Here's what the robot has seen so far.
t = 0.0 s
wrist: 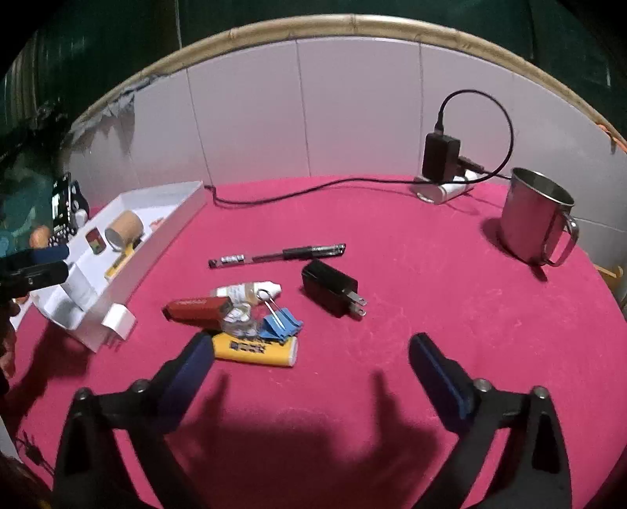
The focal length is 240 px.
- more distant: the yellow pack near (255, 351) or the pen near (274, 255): the pen
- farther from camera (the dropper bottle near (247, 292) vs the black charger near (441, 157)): the black charger
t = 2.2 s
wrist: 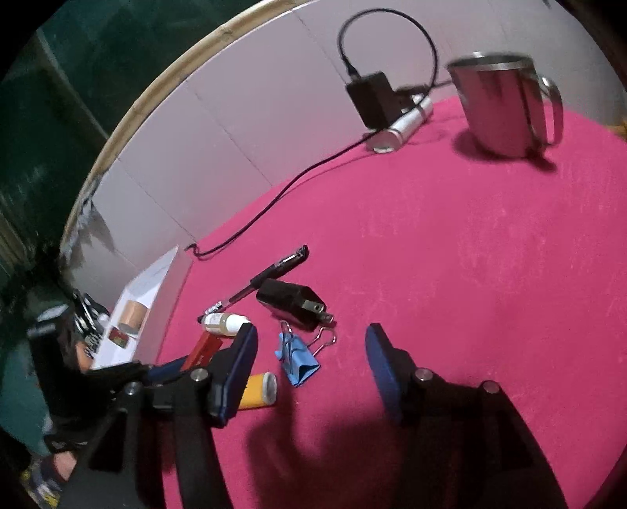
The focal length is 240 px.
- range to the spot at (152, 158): 32.7 centimeters
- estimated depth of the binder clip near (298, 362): 14.0 centimeters
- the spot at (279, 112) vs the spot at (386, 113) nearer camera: the spot at (386, 113)
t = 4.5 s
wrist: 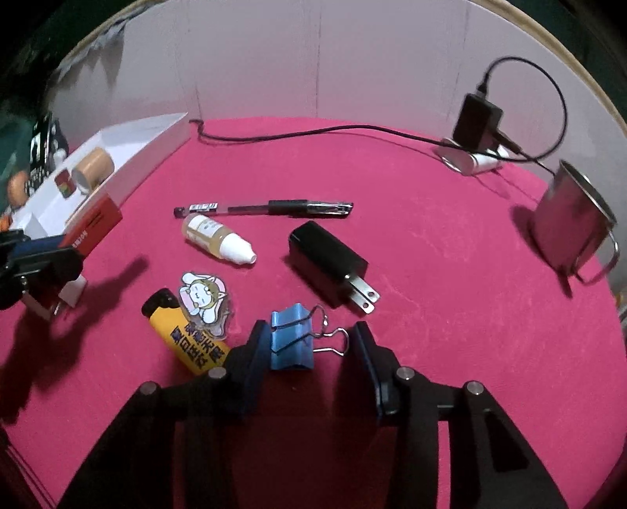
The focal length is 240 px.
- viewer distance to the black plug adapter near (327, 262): 12.0 centimeters
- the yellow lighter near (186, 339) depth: 10.9 centimeters
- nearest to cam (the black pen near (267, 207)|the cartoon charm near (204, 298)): the cartoon charm
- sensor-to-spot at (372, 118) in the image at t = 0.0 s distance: 32.9 centimeters
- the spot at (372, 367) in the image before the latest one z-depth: 10.6 centimeters
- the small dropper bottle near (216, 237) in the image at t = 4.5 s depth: 14.2 centimeters
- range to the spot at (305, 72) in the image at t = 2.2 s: 27.0 centimeters
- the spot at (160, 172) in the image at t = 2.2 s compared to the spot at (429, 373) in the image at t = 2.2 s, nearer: the spot at (429, 373) in the image at t = 2.2 s
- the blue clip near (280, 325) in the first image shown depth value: 16.1 centimeters
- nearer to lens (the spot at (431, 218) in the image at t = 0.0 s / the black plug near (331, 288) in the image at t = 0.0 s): the black plug near (331, 288) in the image at t = 0.0 s
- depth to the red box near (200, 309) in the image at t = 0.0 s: 16.9 centimeters
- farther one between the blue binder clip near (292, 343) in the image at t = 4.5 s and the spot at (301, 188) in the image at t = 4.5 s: the spot at (301, 188) in the image at t = 4.5 s
